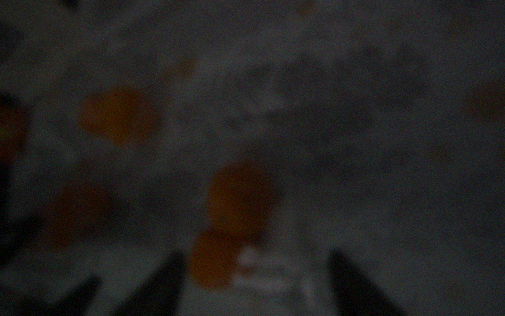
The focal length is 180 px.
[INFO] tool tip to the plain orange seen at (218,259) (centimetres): 7
